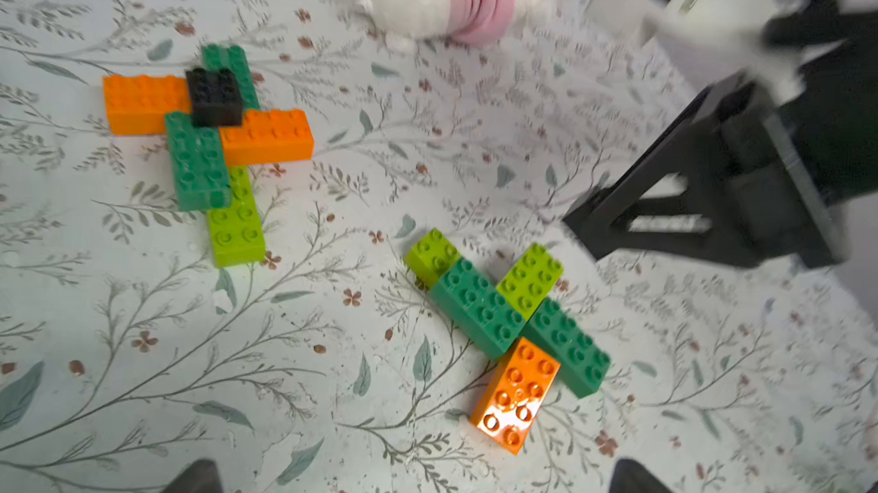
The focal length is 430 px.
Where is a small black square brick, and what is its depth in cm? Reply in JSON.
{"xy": [214, 86], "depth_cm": 29.1}
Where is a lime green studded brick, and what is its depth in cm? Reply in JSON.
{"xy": [525, 285], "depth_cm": 32.7}
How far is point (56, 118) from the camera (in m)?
0.299
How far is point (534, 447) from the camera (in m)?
0.299
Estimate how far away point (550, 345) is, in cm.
31.0
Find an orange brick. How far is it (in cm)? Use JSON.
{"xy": [521, 381], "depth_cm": 28.6}
